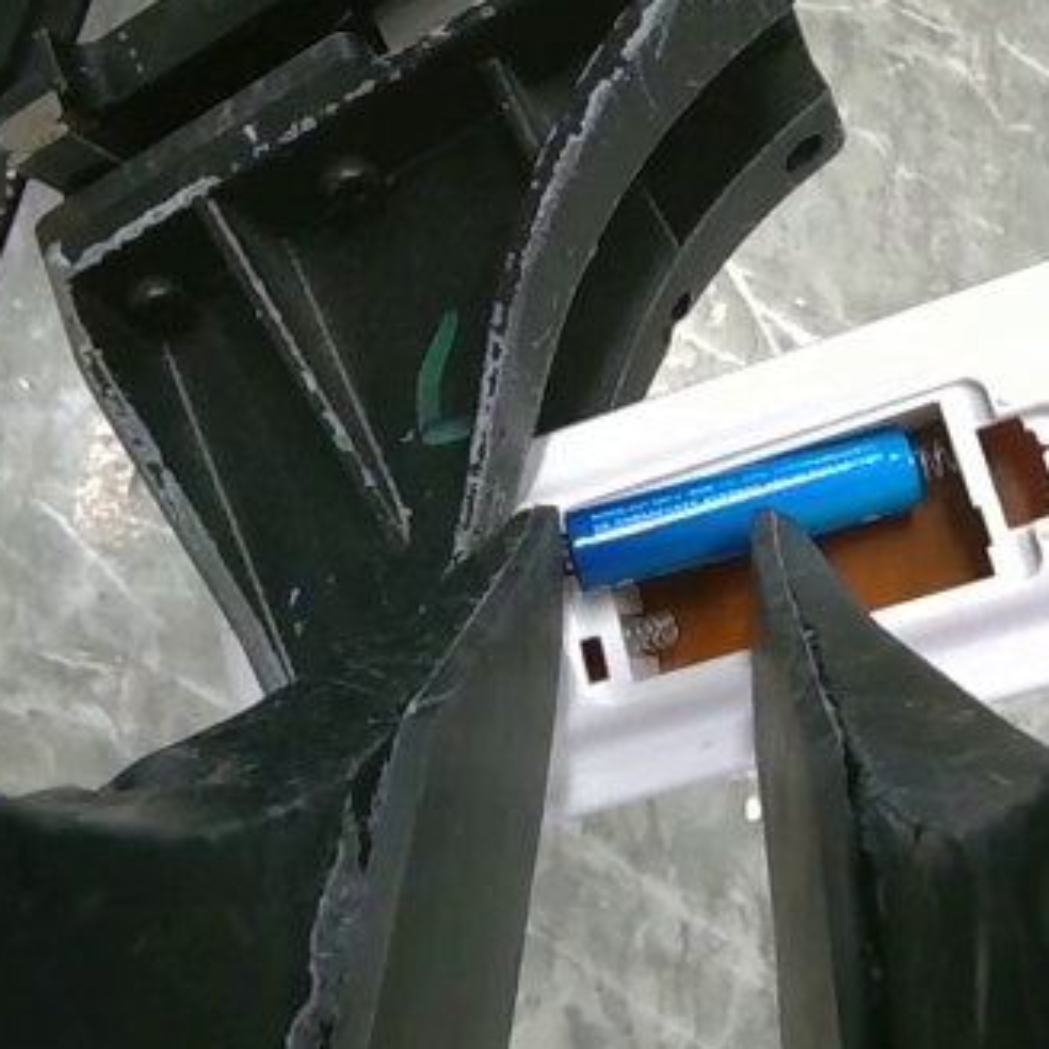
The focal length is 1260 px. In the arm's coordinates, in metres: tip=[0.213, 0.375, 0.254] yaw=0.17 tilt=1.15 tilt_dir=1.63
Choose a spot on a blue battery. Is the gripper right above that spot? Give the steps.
Blue battery: at (852, 481)
Going straight down, the gripper lands at: (647, 551)
Error right in the image ~ 0.023 m
Error up in the image ~ 0.008 m
Image right, in the arm's axes = (cos(yaw), sin(yaw)) = (cos(0.17), sin(0.17)) = (0.986, 0.169)
Image up, in the arm's axes = (-sin(yaw), cos(yaw)) = (-0.169, 0.986)
Move = error right * image right + error up * image up = 0.023 * (0.986, 0.169) + 0.008 * (-0.169, 0.986) = (0.021, 0.012) m
New position = tip + move = (0.213, 0.375) + (0.021, 0.012) = (0.234, 0.387) m
Distance to move = sqrt(0.021**2 + 0.012**2) = 0.024 m
Lined up (within 0.02 m)? 0.024 >= 0.02, so no
